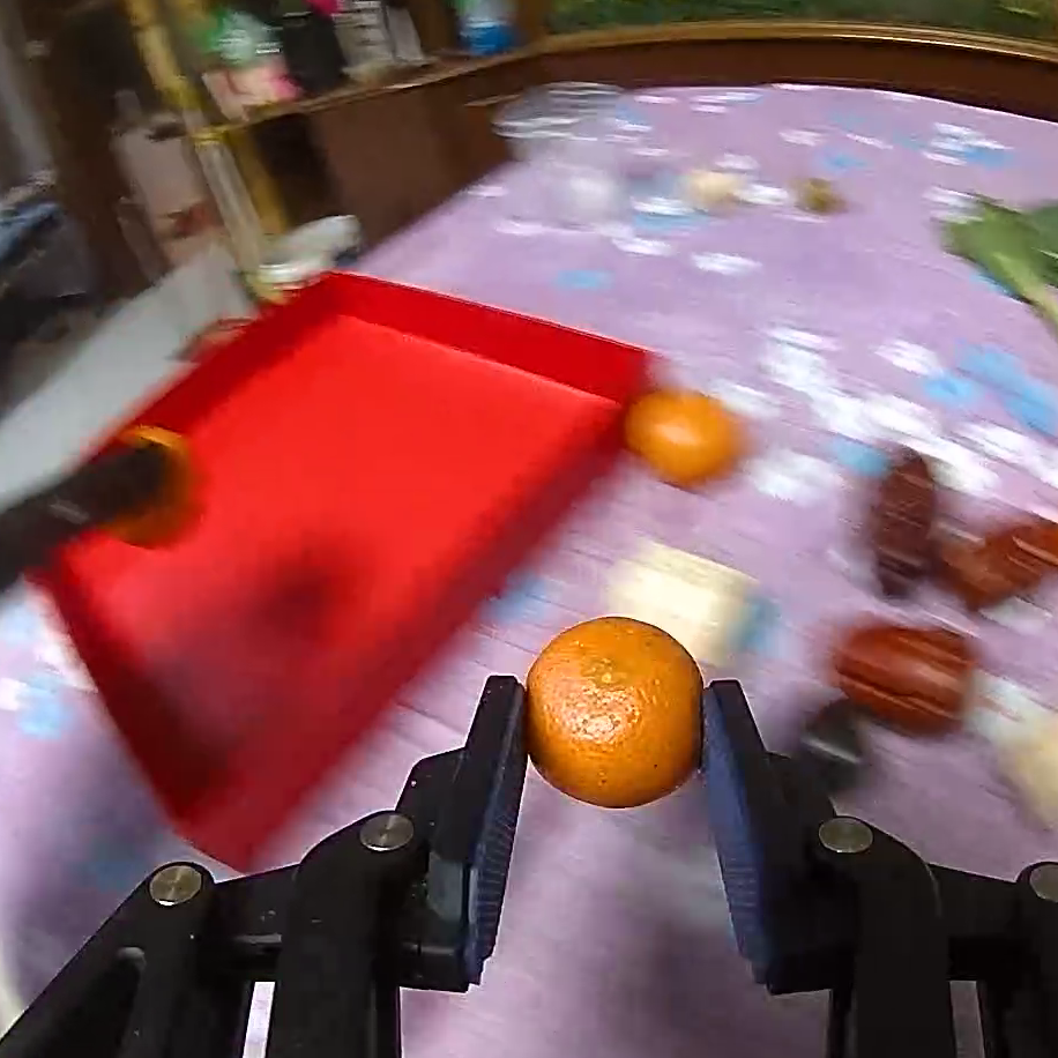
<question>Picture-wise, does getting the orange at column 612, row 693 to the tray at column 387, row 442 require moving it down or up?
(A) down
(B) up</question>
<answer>(B)</answer>
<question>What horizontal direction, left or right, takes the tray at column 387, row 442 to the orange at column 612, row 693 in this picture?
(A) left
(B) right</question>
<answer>(B)</answer>
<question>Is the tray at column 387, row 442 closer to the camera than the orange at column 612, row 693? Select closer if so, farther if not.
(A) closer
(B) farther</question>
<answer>(B)</answer>
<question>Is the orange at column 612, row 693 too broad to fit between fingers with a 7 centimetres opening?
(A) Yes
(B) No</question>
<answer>(B)</answer>
